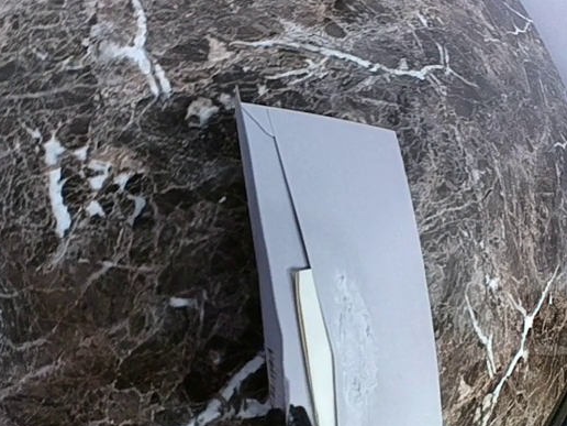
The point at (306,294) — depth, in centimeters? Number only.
15.4

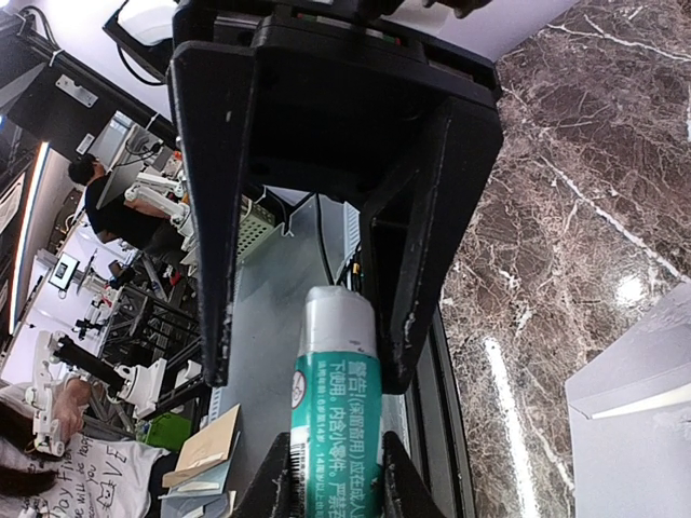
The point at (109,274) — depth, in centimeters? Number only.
306.8

